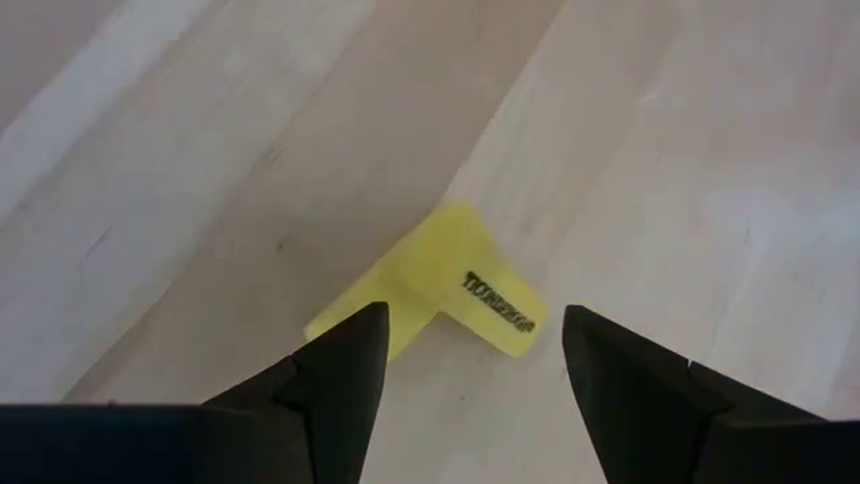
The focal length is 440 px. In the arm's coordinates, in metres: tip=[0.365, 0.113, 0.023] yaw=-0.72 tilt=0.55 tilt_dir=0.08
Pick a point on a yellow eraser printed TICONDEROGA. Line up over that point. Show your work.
Yellow eraser printed TICONDEROGA: at (444, 273)
Spot straight below the gripper: (451, 316)
Error right in the picture ≈ -0.003 m
Error up in the picture ≈ 0.012 m
Picture right, in the arm's axes = (cos(yaw), sin(yaw)) = (cos(-0.72), sin(-0.72)) = (0.752, -0.659)
Picture up, in the arm's axes = (-sin(yaw), cos(yaw)) = (0.659, 0.752)
Move = error right * picture right + error up * picture up = -0.003 * (0.752, -0.659) + 0.012 * (0.659, 0.752) = (0.006, 0.011) m
Goal = tip + move = (0.365, 0.113) + (0.006, 0.011) = (0.371, 0.124) m
Length of the move = sqrt(0.006^2 + 0.011^2) = 0.013 m
Lined up to begin with (within 0.02 m)? 0.013 < 0.02, so yes
